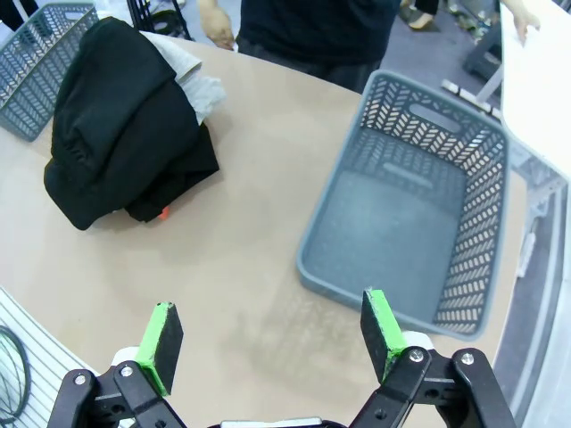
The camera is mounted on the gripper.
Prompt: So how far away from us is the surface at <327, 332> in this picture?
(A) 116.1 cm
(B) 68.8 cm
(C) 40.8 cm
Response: C

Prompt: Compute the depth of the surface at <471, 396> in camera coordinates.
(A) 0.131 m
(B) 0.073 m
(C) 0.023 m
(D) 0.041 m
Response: B

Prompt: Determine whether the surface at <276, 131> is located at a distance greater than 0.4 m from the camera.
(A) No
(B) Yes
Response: B

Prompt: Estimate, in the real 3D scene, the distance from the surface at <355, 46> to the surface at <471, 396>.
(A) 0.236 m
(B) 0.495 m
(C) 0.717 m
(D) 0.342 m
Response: C

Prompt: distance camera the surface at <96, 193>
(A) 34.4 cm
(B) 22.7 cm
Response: A

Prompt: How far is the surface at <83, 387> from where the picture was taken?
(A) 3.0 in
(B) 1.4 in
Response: A

